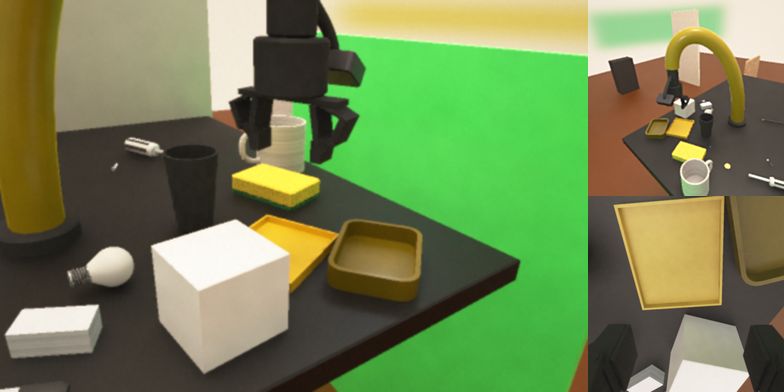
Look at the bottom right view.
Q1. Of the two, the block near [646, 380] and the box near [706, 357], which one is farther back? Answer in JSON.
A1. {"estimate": "block"}

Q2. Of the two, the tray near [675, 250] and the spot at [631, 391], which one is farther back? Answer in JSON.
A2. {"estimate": "spot at [631, 391]"}

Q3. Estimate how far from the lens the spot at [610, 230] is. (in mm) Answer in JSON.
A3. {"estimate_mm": 181}

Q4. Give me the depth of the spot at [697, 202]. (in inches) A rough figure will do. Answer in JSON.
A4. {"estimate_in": 6}

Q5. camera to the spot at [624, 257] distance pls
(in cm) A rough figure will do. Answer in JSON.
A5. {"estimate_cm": 20}

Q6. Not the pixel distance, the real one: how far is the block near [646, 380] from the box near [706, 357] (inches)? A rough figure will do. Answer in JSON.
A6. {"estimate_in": 6}

